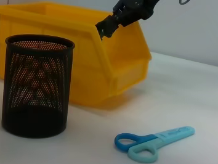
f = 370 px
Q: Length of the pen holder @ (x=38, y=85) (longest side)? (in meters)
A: 0.130 m
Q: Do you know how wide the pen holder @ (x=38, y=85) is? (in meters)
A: 0.077 m
